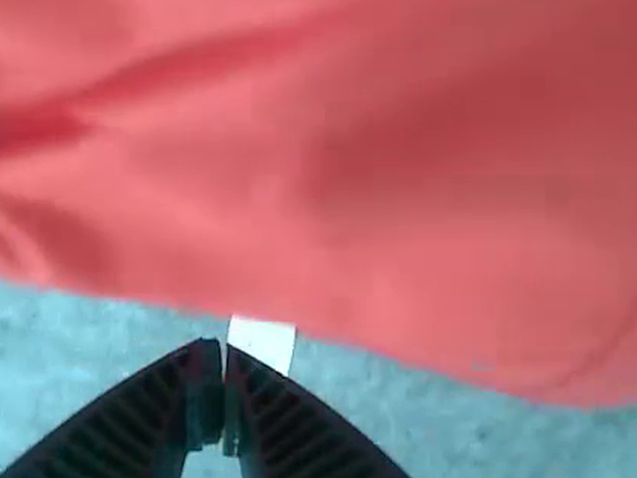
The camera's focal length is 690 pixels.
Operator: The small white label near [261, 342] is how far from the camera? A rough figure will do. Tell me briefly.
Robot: The small white label near [261, 342] has a depth from the camera of 0.17 m.
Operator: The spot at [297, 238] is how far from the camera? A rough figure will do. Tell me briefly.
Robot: The spot at [297, 238] has a depth from the camera of 0.15 m.
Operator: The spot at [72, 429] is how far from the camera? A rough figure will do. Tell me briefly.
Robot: The spot at [72, 429] has a depth from the camera of 0.10 m.
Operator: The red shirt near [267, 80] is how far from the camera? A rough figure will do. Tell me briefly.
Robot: The red shirt near [267, 80] has a depth from the camera of 0.13 m.
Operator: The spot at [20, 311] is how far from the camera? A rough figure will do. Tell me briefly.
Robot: The spot at [20, 311] has a depth from the camera of 0.17 m.
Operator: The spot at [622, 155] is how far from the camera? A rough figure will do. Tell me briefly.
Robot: The spot at [622, 155] has a depth from the camera of 0.14 m.
